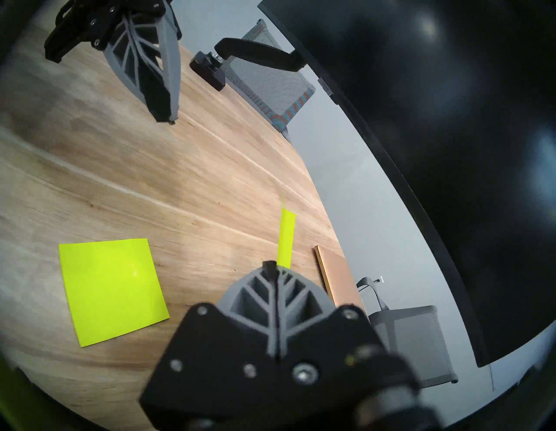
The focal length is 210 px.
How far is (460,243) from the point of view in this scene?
182 mm

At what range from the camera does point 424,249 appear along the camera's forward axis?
1995 millimetres

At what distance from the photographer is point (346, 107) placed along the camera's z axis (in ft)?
0.933

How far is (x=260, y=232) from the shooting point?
36.0cm

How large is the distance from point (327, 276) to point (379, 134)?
31.5 cm

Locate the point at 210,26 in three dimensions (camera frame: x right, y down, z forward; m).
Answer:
(-0.784, -2.225, 2.213)

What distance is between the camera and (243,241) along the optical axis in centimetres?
31.2

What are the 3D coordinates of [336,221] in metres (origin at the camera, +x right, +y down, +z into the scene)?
(0.789, 0.136, 2.664)

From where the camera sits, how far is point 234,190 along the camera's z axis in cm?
35.9

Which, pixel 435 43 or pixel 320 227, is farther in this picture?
pixel 320 227

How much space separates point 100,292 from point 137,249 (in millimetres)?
51

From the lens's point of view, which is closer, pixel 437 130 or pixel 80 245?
pixel 80 245

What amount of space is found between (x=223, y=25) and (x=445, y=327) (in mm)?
3933

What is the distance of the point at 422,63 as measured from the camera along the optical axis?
0.221 meters

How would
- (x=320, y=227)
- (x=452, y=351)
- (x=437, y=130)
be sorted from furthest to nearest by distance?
1. (x=452, y=351)
2. (x=320, y=227)
3. (x=437, y=130)

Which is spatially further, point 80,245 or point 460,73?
point 460,73

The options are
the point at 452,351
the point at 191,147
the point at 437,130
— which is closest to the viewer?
the point at 437,130

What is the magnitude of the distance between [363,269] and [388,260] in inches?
11.47

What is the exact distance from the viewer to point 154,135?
27.0cm

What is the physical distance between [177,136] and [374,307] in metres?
2.071

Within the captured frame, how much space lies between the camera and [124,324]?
14.3cm

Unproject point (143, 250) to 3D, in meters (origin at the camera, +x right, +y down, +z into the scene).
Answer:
(-0.122, 0.037, 0.186)

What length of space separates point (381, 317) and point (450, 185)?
116.6cm
